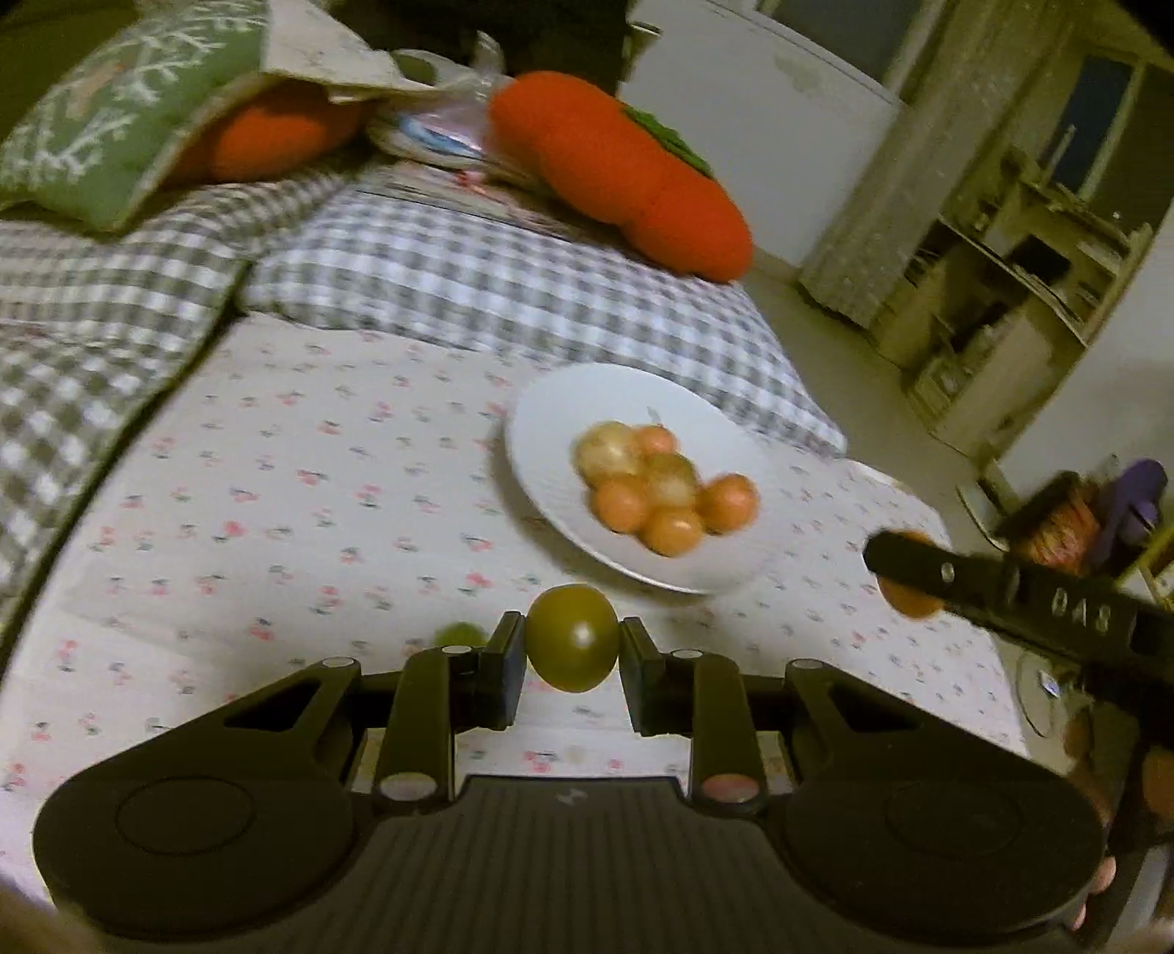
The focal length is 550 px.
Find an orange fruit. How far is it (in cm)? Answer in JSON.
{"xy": [674, 531], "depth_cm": 33.0}
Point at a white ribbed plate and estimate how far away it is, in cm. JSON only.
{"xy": [572, 398], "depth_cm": 39.9}
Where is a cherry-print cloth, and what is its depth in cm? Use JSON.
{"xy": [323, 494], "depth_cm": 31.3}
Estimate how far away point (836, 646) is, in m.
0.375
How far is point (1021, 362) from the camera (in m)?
1.402
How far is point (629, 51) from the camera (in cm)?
89.4
